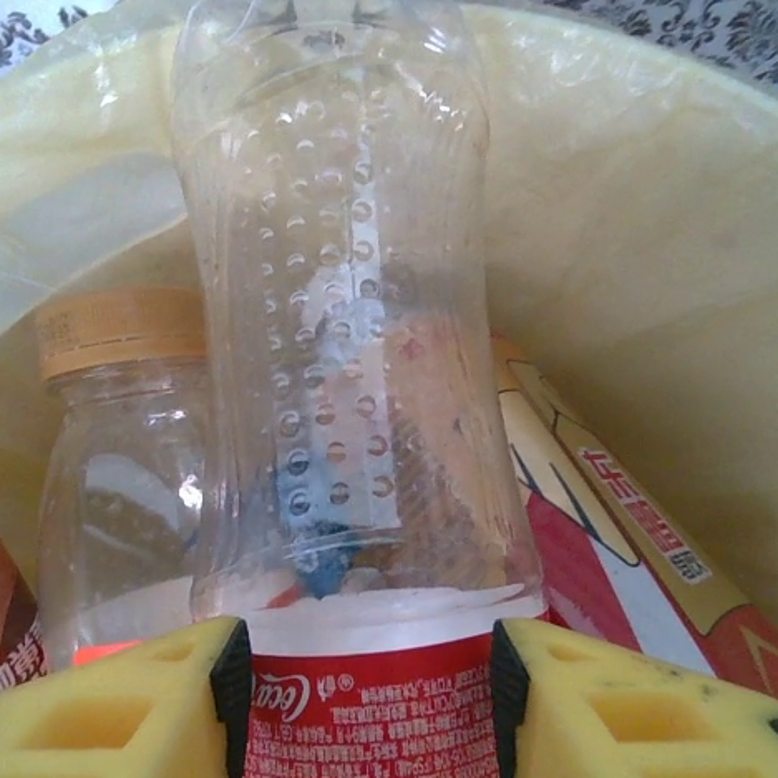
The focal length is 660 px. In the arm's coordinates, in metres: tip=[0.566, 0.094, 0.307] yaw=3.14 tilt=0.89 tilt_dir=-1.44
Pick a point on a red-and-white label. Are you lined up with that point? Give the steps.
Red-and-white label: at (377, 705)
Spot straight below the gripper: (373, 651)
Gap right in the picture ≈ 0.000 m
Gap up in the picture ≈ -0.008 m
Picture right, in the arm's axes = (cos(yaw), sin(yaw)) = (cos(3.14), sin(3.14)) = (-1.000, 0.002)
Picture up, in the arm's axes = (-sin(yaw), cos(yaw)) = (-0.002, -1.000)
Move = gap right × picture right + gap up × picture up = 0.000 × (-1.000, 0.002) + (-0.008) × (-0.002, -1.000) = (0.000, 0.008) m
New position = tip + move = (0.566, 0.094) + (0.000, 0.008) = (0.566, 0.102) m
Distance to move = √(0.000² + 0.008²) = 0.008 m
Lined up (within 0.02 m)? 0.008 < 0.02, so yes
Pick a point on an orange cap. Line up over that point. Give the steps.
Orange cap: at (123, 332)
Spot straight below the gripper: (373, 651)
Gap right in the picture ≈ -0.061 m
Gap up in the picture ≈ 0.071 m
Picture right, in the arm's axes = (cos(yaw), sin(yaw)) = (cos(3.14), sin(3.14)) = (-1.000, 0.002)
Picture up, in the arm's axes = (-sin(yaw), cos(yaw)) = (-0.002, -1.000)
Move = gap right × picture right + gap up × picture up = -0.061 × (-1.000, 0.002) + 0.071 × (-0.002, -1.000) = (0.061, -0.071) m
New position = tip + move = (0.566, 0.094) + (0.061, -0.071) = (0.627, 0.023) m
Distance to move = √(0.061² + (-0.071)²) = 0.094 m
Lined up before moving (within 0.02 m)? 0.094 ≥ 0.02, so no
